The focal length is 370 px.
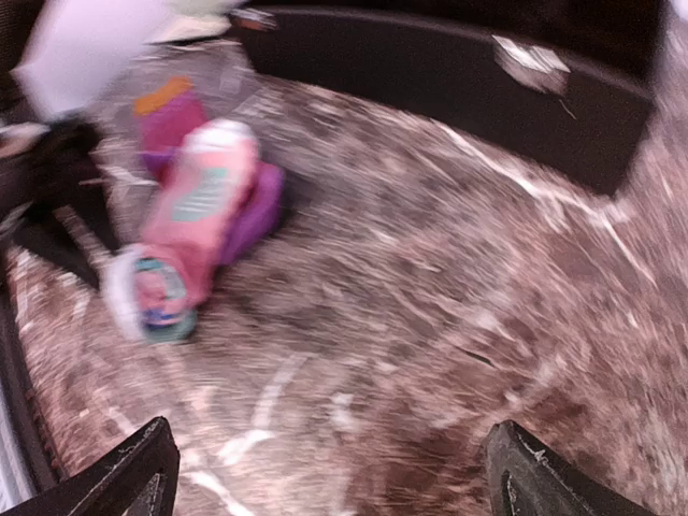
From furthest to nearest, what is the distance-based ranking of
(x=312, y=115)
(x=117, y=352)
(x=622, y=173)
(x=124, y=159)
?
(x=124, y=159) → (x=312, y=115) → (x=117, y=352) → (x=622, y=173)

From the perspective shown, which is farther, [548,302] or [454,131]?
[454,131]

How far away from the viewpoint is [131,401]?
0.20m

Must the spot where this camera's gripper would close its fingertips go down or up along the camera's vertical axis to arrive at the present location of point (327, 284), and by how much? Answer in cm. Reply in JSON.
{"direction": "up", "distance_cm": 3.8}

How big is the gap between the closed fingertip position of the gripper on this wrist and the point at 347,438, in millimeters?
67

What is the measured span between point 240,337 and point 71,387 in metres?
0.15

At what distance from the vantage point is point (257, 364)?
0.18 meters

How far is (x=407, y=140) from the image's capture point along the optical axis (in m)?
0.23

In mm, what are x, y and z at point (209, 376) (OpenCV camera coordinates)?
(-69, 65, 189)

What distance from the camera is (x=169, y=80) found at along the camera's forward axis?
42.0cm

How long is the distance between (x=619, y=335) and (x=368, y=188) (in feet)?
0.54

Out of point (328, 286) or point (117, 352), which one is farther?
point (117, 352)

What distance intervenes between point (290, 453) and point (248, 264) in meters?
0.11

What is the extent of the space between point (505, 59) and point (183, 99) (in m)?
0.33

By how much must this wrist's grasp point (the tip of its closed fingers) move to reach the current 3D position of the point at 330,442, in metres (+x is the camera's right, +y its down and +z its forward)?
(-0.002, 0.032, 0.061)

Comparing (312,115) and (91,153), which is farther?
(312,115)

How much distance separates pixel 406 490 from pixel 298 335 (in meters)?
0.09

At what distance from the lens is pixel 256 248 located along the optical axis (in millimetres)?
223

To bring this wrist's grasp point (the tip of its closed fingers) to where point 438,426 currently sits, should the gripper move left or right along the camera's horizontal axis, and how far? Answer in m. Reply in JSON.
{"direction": "right", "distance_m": 0.045}

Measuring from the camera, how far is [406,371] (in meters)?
0.16

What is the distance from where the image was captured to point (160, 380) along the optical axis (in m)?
0.20

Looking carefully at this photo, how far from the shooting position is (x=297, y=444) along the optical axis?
0.16 metres

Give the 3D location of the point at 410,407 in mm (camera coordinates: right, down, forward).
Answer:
(34, 66, 152)

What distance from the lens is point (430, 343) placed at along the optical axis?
16.4 cm

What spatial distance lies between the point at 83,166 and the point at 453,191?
0.22 meters

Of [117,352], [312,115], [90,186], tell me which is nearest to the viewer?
[90,186]

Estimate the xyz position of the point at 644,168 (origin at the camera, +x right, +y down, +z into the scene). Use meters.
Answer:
(0.194, -0.056, 0.169)
